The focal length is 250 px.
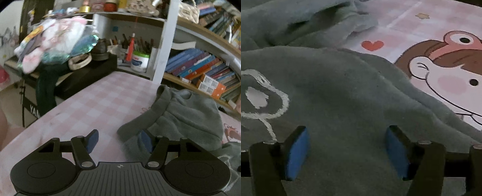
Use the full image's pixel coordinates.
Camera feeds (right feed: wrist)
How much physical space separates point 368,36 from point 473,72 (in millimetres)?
131

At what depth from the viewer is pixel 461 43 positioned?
27.9 centimetres

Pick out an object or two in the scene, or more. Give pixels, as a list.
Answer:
- grey sweater [300, 90]

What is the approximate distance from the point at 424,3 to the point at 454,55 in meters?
0.159

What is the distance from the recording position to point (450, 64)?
0.247 m

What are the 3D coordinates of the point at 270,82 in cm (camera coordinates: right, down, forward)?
(-7.8, -1.2, 20.3)

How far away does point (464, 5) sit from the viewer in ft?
1.220

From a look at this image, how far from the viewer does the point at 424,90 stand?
8.59 inches

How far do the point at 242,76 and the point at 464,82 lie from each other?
206 mm

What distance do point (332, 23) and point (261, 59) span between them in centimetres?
9.3

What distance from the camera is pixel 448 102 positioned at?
0.206 metres

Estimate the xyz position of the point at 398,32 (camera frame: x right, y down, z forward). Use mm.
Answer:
(47, -81, 302)

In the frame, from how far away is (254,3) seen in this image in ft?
0.931

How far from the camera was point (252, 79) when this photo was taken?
20.7 centimetres

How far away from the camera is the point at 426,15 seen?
34.1cm
